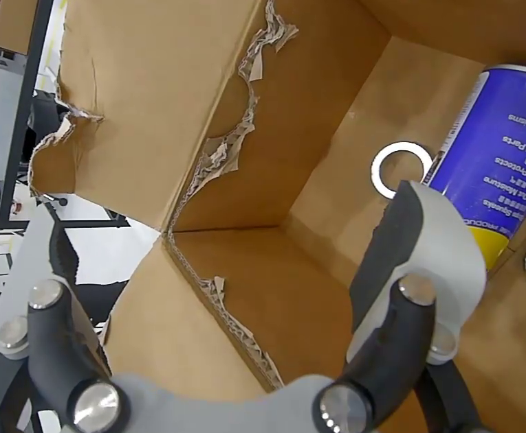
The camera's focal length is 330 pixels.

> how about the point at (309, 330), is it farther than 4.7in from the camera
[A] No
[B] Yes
B
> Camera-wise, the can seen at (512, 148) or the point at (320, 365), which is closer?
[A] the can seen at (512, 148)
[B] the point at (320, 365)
A
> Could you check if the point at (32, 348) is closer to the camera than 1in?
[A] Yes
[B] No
B
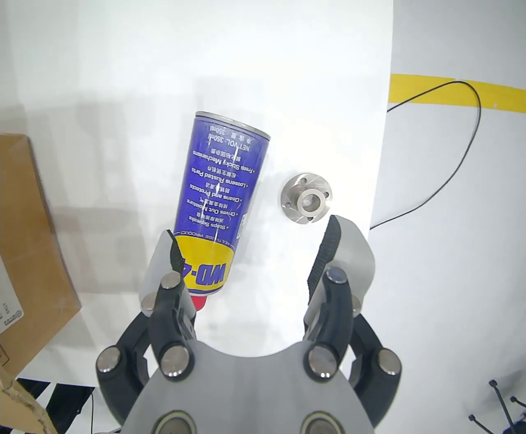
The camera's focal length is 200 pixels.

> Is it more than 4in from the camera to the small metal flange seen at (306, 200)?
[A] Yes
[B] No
A
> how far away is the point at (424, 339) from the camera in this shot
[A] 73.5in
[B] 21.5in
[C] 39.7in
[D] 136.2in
C
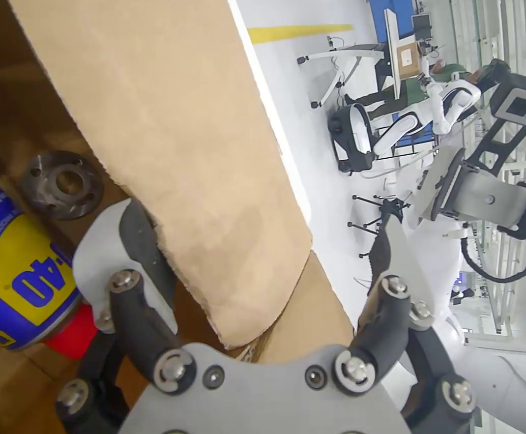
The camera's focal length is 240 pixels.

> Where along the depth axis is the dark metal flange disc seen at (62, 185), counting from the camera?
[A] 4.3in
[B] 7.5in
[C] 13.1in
B
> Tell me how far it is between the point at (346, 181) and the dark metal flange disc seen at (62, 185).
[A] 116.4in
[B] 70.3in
A
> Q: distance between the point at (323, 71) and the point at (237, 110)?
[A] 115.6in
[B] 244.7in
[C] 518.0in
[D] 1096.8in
A
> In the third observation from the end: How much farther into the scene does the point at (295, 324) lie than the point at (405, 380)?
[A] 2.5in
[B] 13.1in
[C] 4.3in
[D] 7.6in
D
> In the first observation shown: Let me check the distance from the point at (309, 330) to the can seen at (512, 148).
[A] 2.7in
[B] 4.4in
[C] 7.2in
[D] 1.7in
C
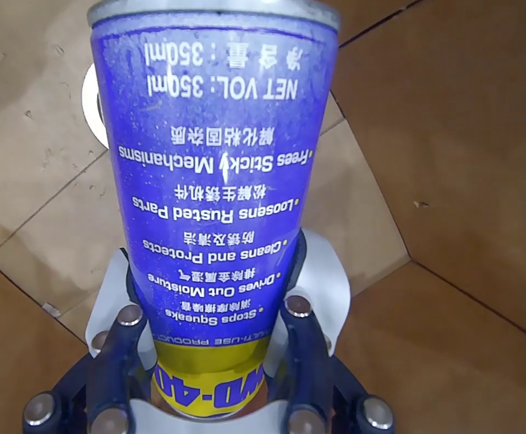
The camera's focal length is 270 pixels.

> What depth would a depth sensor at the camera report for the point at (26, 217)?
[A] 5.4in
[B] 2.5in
A
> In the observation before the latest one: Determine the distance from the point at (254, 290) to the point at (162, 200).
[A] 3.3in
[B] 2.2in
A
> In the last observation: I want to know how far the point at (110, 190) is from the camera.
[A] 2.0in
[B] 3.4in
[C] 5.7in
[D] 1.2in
C
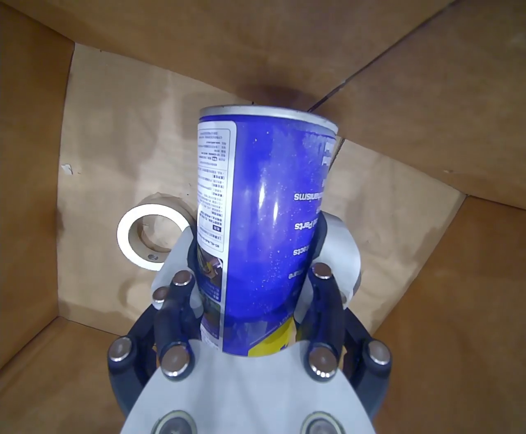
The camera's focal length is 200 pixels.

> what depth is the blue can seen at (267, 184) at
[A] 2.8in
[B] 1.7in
A
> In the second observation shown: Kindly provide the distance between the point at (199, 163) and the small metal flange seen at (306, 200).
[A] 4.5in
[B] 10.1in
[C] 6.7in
A
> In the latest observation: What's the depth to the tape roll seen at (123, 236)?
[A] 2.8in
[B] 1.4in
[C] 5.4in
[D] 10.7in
C
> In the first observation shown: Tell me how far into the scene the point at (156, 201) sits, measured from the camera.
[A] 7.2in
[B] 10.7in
B
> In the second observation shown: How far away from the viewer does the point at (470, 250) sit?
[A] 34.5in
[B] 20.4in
A
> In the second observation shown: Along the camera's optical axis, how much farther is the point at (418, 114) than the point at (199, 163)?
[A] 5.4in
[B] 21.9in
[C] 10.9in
B
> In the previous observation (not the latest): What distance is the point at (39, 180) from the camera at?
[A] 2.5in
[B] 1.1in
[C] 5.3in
C
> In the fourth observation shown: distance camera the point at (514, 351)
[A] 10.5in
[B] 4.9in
B
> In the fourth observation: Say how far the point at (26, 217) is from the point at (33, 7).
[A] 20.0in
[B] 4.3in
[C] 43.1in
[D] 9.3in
B
